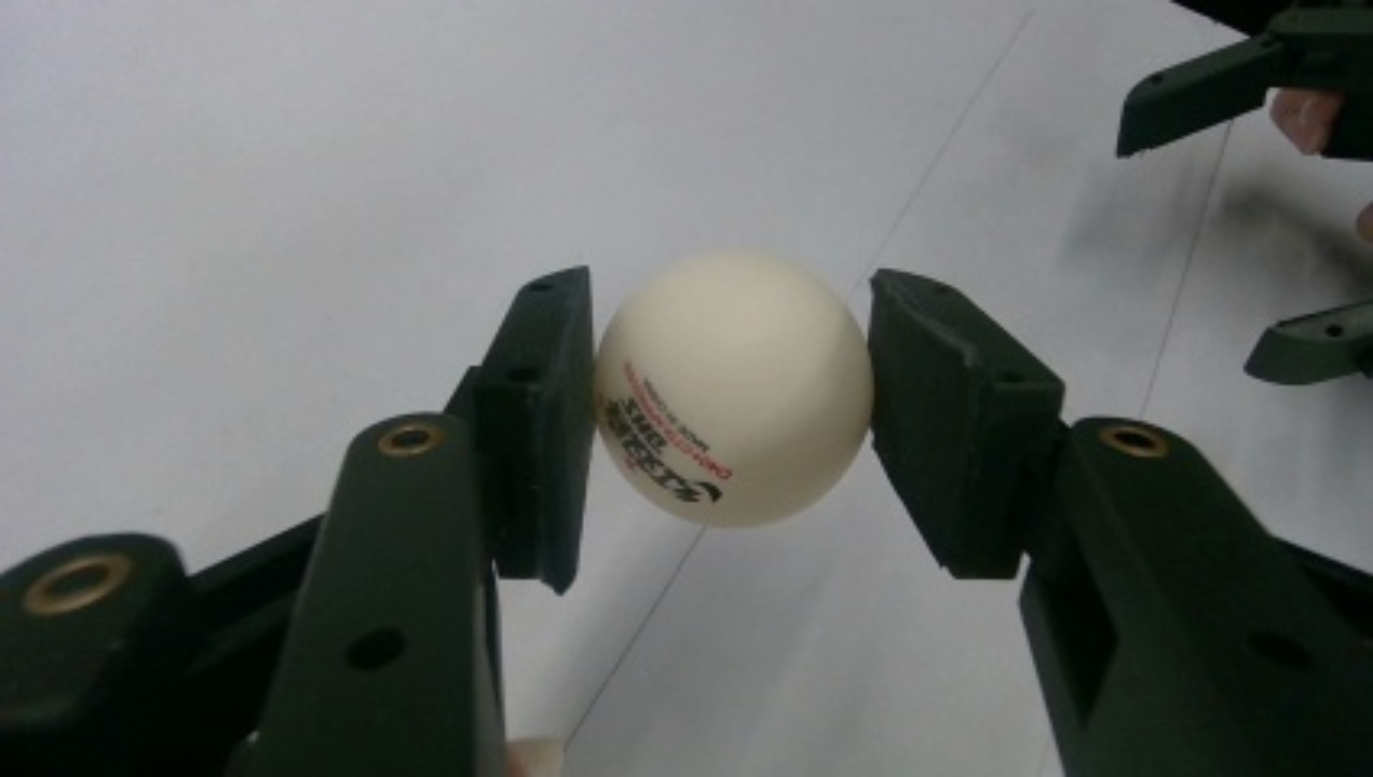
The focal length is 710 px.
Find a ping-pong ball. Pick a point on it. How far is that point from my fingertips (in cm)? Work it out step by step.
Where the fingertips would meet: at (716, 358), depth ≈ 10.8 cm
Ping-pong ball: at (730, 360), depth ≈ 8.5 cm
Ahead = object depth - fingertip depth = 8.5 - 10.8 = -2.3 cm
Right of the fingertips ≈ 0.1 cm
Down from the fingertips ≈ 0.1 cm
Distance = sqrt(ahead^2 + right^2 + down^2) = sqrt((-2.3)^2 + 0.1^2 + 0.1^2) = 2.3 cm
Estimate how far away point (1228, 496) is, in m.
0.069
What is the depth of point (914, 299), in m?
0.101
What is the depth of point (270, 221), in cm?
18.9
